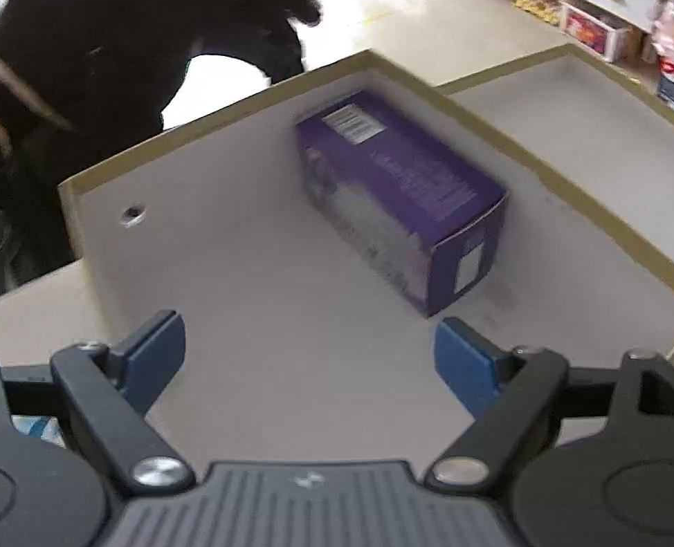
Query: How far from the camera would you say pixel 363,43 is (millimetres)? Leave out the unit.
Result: 2066
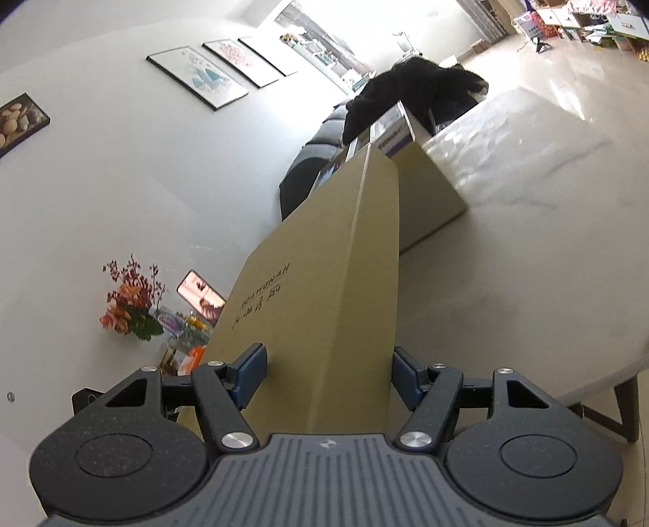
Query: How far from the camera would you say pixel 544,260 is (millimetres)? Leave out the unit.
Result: 225
